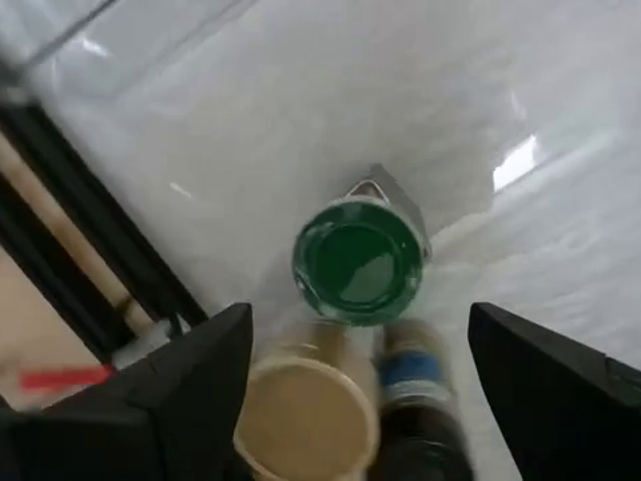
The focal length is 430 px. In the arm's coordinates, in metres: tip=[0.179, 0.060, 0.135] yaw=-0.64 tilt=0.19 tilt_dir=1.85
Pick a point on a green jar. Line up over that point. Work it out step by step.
Green jar: at (359, 262)
Where the gripper would land: (371, 273)
Offset right in the picture ≈ -0.004 m
Offset up in the picture ≈ 0.004 m
Picture right, in the arm's axes = (cos(yaw), sin(yaw)) = (cos(-0.64), sin(-0.64)) = (0.802, -0.597)
Picture up, in the arm's axes = (-sin(yaw), cos(yaw)) = (0.597, 0.802)
Move = offset right × picture right + offset up × picture up = -0.004 × (0.802, -0.597) + 0.004 × (0.597, 0.802) = (-0.001, 0.006) m
New position = tip + move = (0.179, 0.060) + (-0.001, 0.006) = (0.178, 0.066) m
Length of the move = √((-0.001)² + 0.006²) = 0.006 m
Lined up to begin with (within 0.02 m)? 0.006 < 0.02, so yes
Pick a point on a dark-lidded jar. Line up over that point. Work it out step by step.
Dark-lidded jar: at (422, 402)
Where the gripper would land: (371, 273)
Offset right in the picture ≈ 0.022 m
Offset up in the picture ≈ -0.067 m
Picture right, in the arm's axes = (cos(yaw), sin(yaw)) = (cos(-0.64), sin(-0.64)) = (0.802, -0.597)
Picture up, in the arm's axes = (-sin(yaw), cos(yaw)) = (0.597, 0.802)
Move = offset right × picture right + offset up × picture up = 0.022 × (0.802, -0.597) + (-0.067) × (0.597, 0.802) = (-0.022, -0.067) m
New position = tip + move = (0.179, 0.060) + (-0.022, -0.067) = (0.157, -0.007) m
Length of the move = √((-0.022)² + (-0.067)²) = 0.071 m
Lined up to begin with (within 0.02 m)? 0.071 ≥ 0.02, so no
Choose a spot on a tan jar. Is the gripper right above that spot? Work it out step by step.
Tan jar: at (307, 417)
Where the gripper would land: (371, 273)
Offset right in the picture ≈ -0.023 m
Offset up in the picture ≈ -0.057 m
Picture right, in the arm's axes = (cos(yaw), sin(yaw)) = (cos(-0.64), sin(-0.64)) = (0.802, -0.597)
Picture up, in the arm's axes = (-sin(yaw), cos(yaw)) = (0.597, 0.802)
Move = offset right × picture right + offset up × picture up = -0.023 × (0.802, -0.597) + (-0.057) × (0.597, 0.802) = (-0.052, -0.032) m
New position = tip + move = (0.179, 0.060) + (-0.052, -0.032) = (0.127, 0.028) m
Length of the move = √((-0.052)² + (-0.032)²) = 0.061 m
Lined up (within 0.02 m)? 0.061 ≥ 0.02, so no
